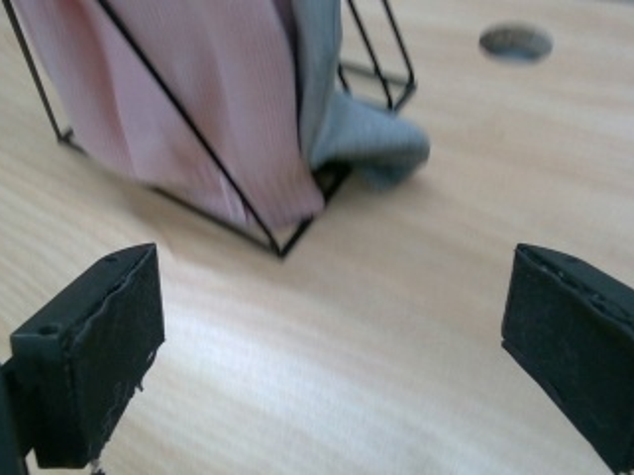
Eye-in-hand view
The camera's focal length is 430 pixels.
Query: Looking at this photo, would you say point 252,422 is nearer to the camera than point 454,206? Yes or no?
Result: yes
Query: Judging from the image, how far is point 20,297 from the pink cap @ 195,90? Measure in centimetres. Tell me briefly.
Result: Looks like 14.9 cm.
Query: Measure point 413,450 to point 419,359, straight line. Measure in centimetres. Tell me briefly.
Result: 3.6 cm or so.
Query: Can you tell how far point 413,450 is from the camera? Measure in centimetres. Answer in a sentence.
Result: The depth is 16.7 cm.
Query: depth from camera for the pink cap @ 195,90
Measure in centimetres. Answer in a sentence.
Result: The depth is 17.4 cm.
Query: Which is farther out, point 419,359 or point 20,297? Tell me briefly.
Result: Farther: point 20,297
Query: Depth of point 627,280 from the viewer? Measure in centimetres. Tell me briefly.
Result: 20.6 cm from the camera.
